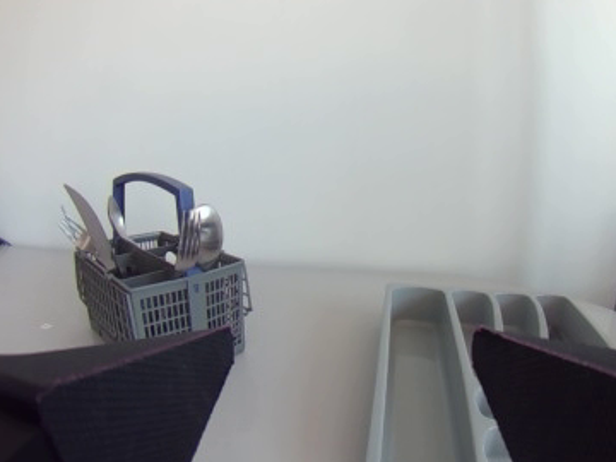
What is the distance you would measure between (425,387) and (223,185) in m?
0.585

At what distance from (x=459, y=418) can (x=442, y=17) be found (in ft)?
2.411

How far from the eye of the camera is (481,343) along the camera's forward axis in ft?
0.316

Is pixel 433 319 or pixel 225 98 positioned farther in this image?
pixel 225 98

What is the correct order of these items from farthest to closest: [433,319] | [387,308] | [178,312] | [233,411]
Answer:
1. [433,319]
2. [387,308]
3. [178,312]
4. [233,411]

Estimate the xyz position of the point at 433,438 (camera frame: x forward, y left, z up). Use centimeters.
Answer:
(30.6, -11.0, -19.1)

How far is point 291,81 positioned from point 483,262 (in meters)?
0.561

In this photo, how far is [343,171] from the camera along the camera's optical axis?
0.778m

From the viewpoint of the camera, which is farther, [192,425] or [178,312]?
[178,312]

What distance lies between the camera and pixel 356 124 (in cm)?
75.4

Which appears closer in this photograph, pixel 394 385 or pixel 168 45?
pixel 394 385

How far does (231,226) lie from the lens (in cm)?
82.8

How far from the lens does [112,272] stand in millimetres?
392

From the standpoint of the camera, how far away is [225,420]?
0.337m

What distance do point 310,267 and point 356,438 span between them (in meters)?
0.514

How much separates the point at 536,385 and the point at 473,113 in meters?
0.767

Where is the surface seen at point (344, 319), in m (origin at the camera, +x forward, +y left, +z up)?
(0.568, -0.053, -0.131)

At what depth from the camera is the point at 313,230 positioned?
811mm

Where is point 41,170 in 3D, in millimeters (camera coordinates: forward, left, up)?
(853, 715, 161)

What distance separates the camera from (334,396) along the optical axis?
0.382m

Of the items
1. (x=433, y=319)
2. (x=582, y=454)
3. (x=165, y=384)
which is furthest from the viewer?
(x=433, y=319)

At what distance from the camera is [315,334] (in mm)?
519

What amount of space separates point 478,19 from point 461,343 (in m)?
0.665
